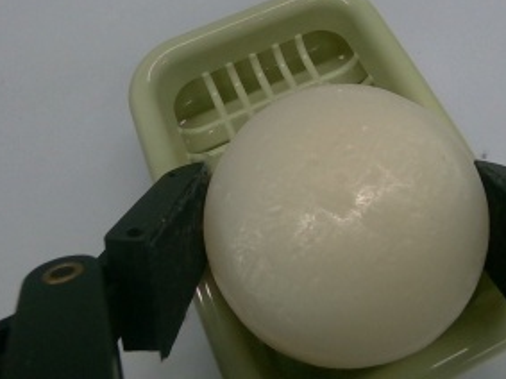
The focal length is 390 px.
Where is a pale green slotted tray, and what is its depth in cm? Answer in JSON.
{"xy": [312, 38], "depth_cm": 13.8}
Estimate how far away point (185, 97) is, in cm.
13.2
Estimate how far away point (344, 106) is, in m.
0.084
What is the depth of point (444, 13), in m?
0.163
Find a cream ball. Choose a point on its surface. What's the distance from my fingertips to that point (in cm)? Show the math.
Where the fingertips would meet: pixel (333, 190), depth ≈ 11.4 cm
Cream ball: pixel (345, 217), depth ≈ 7.4 cm
Forward = object depth - fingertip depth = 7.4 - 11.4 = -4.0 cm
Right of the fingertips ≈ -0.1 cm
Down from the fingertips ≈ 0.3 cm
Total distance = sqrt(forward^2 + right^2 + down^2) = sqrt((-4.0)^2 + (-0.1)^2 + 0.3^2) = 4.0 cm
